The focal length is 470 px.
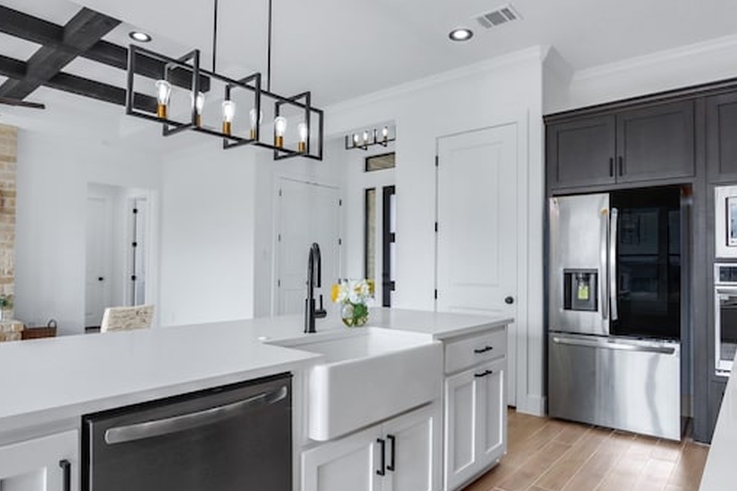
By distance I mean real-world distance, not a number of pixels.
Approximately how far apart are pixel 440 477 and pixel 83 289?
19.5 ft

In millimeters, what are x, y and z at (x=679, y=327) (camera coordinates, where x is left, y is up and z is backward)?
(-2125, -560, -3048)

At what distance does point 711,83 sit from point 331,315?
2.84 m

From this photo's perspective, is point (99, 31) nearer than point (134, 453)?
No

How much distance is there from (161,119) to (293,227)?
4.16 m

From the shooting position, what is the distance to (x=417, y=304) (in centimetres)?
448

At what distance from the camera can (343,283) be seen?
89.2 inches

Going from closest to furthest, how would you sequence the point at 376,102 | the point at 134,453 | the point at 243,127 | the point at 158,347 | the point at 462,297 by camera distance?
the point at 134,453
the point at 158,347
the point at 462,297
the point at 376,102
the point at 243,127

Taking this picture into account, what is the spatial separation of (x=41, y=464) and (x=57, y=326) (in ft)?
19.8

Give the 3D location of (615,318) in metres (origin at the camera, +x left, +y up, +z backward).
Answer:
(-1.77, -0.52, -3.22)

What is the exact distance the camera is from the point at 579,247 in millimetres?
3396

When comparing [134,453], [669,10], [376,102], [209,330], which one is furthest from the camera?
[376,102]

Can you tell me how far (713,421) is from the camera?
2866 millimetres

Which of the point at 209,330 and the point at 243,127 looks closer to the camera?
the point at 209,330

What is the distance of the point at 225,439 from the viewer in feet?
4.47

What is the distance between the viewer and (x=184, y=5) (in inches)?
129

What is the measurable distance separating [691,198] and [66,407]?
11.7 feet

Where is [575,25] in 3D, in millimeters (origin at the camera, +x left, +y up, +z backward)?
(-1501, 1586, -3359)

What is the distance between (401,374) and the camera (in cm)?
180

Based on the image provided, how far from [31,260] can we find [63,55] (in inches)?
126

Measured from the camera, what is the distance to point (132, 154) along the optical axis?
7.11 m

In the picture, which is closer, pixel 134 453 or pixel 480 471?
pixel 134 453

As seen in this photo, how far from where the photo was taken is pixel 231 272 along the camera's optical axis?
6224 millimetres
